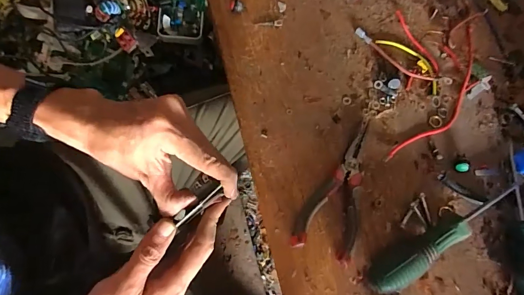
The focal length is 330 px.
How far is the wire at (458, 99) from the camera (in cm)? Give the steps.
Opposite edges: (470, 24), (384, 161)
Physical span across the view ≈ 18.7 cm
Span in the image = sqrt((470 - 384)^2 + (161 - 24)^2) = 162 px
Depth = focal length * physical span / span in the image = 330 * 18.7 / 162 = 38.1 cm
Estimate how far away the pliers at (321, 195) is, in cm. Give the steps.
Opposite edges: (369, 119), (291, 245)
Physical span across the view ≈ 15.4 cm
Span in the image = sqrt((369 - 291)^2 + (245 - 119)^2) = 148 px
Depth = focal length * physical span / span in the image = 330 * 15.4 / 148 = 34.3 cm
